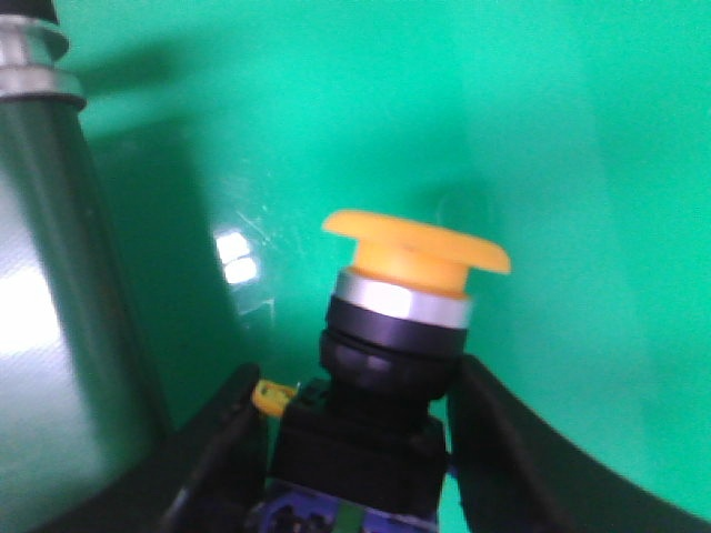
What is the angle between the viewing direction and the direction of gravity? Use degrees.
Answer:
roughly 5 deg
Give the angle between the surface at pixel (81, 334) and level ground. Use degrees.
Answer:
roughly 15 deg
